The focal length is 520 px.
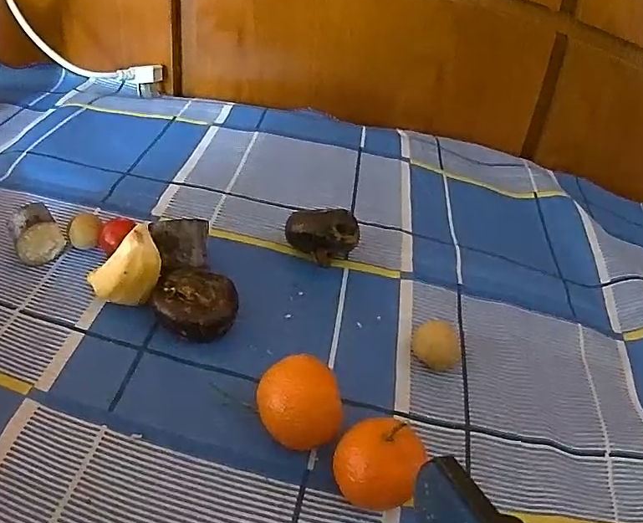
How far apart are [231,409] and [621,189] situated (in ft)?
1.75

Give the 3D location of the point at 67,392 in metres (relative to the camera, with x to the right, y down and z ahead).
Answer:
(-0.119, 0.062, 0.217)

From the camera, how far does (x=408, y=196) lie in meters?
0.41

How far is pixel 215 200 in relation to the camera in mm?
363

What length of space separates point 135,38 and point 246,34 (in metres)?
0.12

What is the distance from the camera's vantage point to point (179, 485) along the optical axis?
0.20 metres

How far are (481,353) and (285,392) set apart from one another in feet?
0.46

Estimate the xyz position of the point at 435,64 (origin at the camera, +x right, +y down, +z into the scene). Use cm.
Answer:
(12.3, -19.8, 49.0)

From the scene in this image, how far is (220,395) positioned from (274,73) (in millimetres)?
378

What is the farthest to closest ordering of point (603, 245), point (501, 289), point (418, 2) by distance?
point (418, 2)
point (603, 245)
point (501, 289)

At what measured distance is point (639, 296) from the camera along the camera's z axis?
34.3cm

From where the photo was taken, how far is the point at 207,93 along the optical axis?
0.53 metres

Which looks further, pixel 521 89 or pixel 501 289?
pixel 521 89

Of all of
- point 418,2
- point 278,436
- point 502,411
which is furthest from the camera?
point 418,2

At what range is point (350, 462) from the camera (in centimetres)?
19.4

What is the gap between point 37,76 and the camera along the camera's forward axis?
50.6cm

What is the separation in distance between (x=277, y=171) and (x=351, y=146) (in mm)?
87

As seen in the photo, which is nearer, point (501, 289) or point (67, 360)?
point (67, 360)

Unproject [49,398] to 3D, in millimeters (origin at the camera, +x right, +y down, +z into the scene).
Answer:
(-126, 64, 211)

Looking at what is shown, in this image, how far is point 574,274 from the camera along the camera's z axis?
37.6 centimetres

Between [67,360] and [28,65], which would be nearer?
[67,360]

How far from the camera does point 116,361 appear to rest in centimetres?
23.9

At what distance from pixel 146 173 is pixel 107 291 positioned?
0.489 feet
